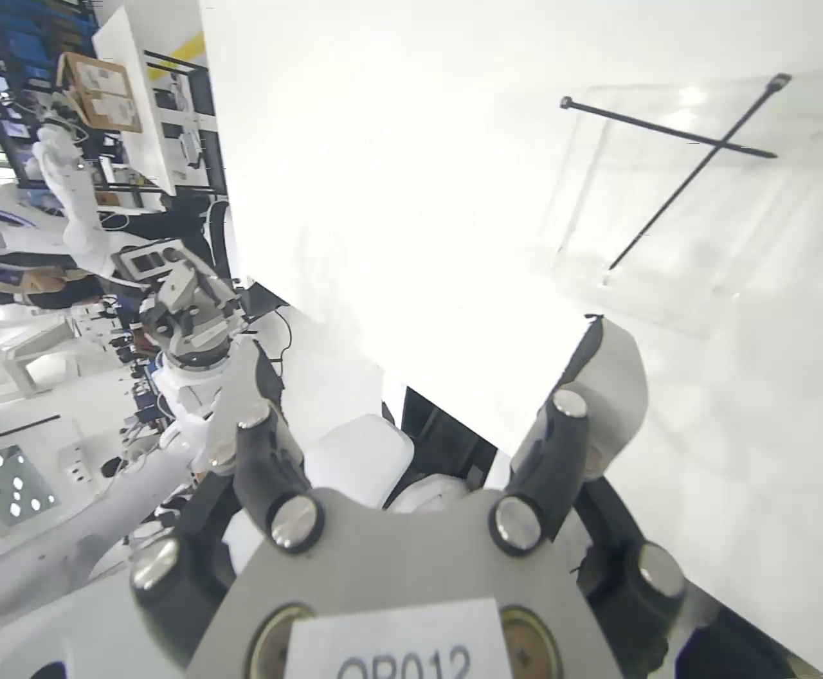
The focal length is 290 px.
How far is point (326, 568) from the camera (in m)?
0.052
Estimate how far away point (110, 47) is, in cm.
117.2
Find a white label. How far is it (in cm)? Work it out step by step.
Location: (438, 640)
Edges: (290, 638), (503, 638)
Span in pixels = 503 - 290 = 213 px
Real span ≈ 3.2 cm
Depth = focal length · real span / span in pixels = 290 · 3.2 / 213 = 4.4 cm
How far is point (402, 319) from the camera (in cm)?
33.6
